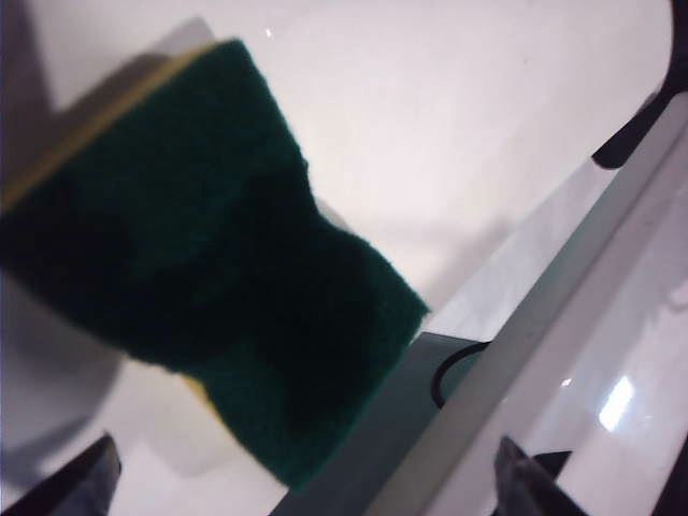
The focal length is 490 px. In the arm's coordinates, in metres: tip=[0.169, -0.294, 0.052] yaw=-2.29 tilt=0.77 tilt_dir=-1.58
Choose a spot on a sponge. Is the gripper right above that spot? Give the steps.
Sponge: at (205, 269)
Going straight down, the gripper lands at: (232, 403)
Offset right in the picture ≈ -0.007 m
Offset up in the picture ≈ 0.034 m
Picture right, in the arm's axes = (cos(yaw), sin(yaw)) = (cos(-2.29), sin(-2.29)) = (-0.659, -0.752)
Picture up, in the arm's axes = (-sin(yaw), cos(yaw)) = (0.752, -0.659)
Move = offset right × picture right + offset up × picture up = -0.007 × (-0.659, -0.752) + 0.034 × (0.752, -0.659) = (0.030, -0.017) m
Goal = tip + move = (0.169, -0.294) + (0.030, -0.017) = (0.199, -0.311) m
Length of the move = √(0.030² + (-0.017)²) = 0.034 m
Lined up (within 0.02 m)? 0.034 ≥ 0.02, so no
